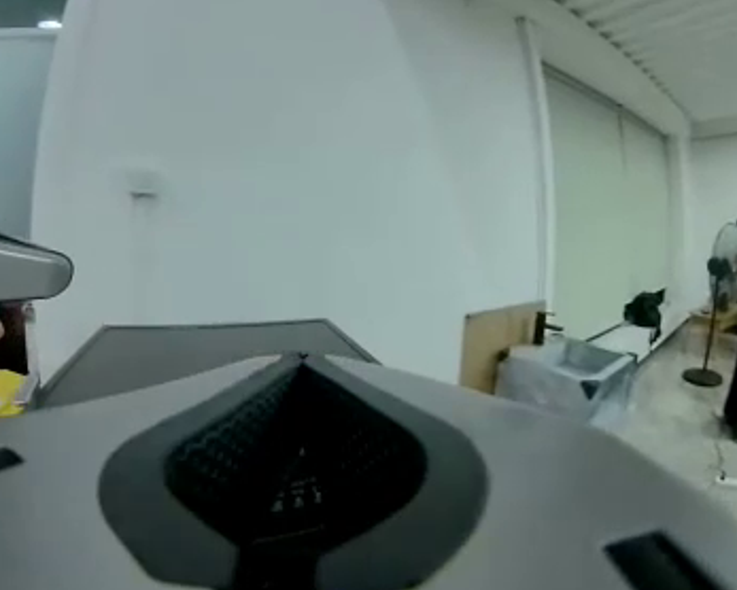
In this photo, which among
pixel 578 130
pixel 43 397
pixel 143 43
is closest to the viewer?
pixel 43 397

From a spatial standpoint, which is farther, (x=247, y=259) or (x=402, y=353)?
(x=402, y=353)

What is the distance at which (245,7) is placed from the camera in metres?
0.81

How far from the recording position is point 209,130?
87.0cm

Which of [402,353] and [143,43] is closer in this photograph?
[143,43]

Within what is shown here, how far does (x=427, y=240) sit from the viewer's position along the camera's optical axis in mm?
1388

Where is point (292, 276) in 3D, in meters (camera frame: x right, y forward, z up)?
(-0.268, 1.123, 0.058)

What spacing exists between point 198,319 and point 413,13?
1625mm

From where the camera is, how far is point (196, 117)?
839 mm

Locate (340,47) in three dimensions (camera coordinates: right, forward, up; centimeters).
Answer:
(-7.5, 102.1, 96.6)

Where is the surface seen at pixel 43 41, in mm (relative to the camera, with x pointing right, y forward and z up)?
(-1380, 641, 1008)

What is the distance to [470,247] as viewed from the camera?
152.1cm

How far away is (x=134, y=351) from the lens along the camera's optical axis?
0.58 m

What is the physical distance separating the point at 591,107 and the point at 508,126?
1662mm

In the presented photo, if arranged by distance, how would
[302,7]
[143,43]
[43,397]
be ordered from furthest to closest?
[302,7] → [143,43] → [43,397]

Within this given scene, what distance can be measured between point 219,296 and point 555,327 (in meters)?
1.64

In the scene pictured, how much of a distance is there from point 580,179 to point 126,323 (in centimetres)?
303.9

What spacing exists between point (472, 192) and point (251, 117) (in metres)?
1.06

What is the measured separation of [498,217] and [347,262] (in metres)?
0.87

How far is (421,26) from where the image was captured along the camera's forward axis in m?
1.18

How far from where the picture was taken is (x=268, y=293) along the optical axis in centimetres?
109.4

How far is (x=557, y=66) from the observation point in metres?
2.00

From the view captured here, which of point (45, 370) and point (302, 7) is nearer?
point (45, 370)
